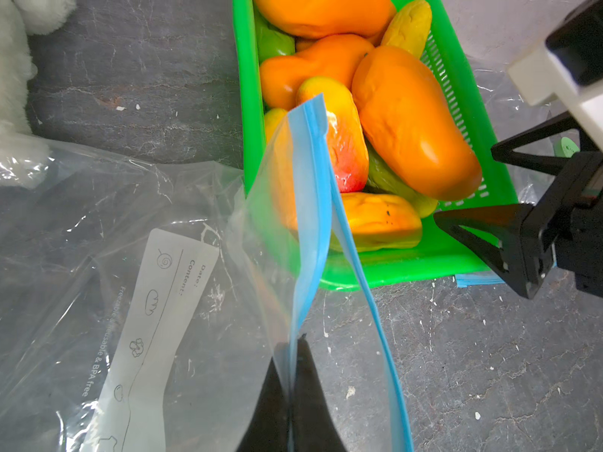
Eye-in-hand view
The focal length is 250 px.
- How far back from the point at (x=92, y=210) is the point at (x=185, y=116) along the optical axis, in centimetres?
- ~5.1 cm
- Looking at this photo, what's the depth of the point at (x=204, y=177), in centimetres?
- ~23.7 cm
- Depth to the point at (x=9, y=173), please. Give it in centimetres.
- ~16.1 cm
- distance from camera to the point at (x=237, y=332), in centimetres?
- ~21.4 cm
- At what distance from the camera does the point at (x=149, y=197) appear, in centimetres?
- ~21.4 cm
